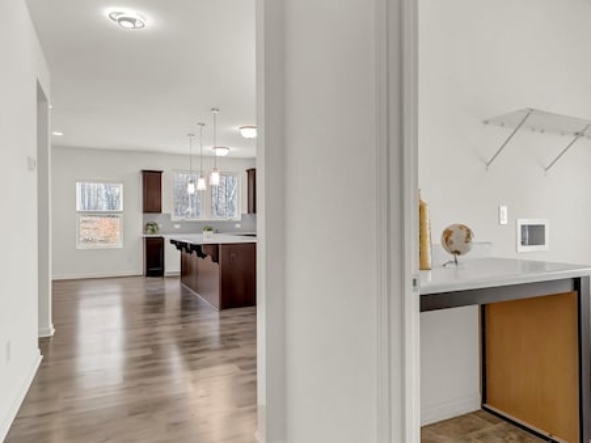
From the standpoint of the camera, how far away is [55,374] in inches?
124

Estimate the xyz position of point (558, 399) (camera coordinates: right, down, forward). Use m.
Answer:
(1.32, 0.89, 2.05)

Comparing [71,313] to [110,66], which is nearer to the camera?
[110,66]

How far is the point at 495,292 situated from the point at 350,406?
2.74ft

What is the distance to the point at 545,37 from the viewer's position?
2.86 meters

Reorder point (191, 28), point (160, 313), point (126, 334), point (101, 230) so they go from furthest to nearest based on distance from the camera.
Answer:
point (101, 230) > point (160, 313) > point (126, 334) > point (191, 28)

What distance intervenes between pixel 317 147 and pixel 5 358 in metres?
2.08

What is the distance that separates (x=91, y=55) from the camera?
3987mm

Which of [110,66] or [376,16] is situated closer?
[376,16]

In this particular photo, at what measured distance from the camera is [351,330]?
1.48 m

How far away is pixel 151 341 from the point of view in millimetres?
3995

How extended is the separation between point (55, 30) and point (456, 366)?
12.7ft

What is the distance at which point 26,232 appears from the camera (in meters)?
3.06

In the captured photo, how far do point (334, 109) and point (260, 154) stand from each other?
1.74ft

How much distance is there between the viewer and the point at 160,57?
4.05m

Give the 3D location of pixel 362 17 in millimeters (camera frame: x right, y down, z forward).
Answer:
(227, -687, 1450)

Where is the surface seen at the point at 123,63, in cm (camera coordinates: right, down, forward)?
(-166, -153, 421)

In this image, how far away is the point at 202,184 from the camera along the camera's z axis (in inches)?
293

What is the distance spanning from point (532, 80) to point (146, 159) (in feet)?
26.5

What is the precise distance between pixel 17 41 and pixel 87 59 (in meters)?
1.41

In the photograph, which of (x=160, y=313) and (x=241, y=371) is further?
(x=160, y=313)

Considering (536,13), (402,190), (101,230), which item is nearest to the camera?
(402,190)

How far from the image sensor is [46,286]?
4168 millimetres
